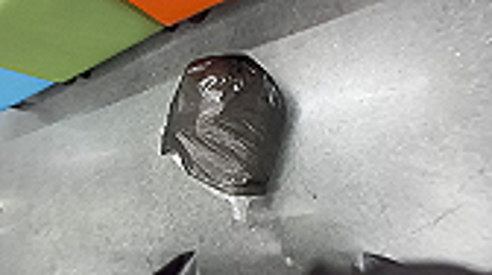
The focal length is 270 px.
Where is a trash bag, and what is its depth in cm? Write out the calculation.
Location: (226, 127)
Edges: (206, 181), (248, 56)
Apparent size = √((248 - 206)² + (181 - 56)²) = 132 px
Physical size ≈ 30.4 cm
Distance from the camera = focal length · physical size / apparent size = 270 · 30.4 / 132 = 62.2 cm
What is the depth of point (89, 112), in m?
1.167
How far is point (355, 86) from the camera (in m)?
0.643
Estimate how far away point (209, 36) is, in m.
0.875
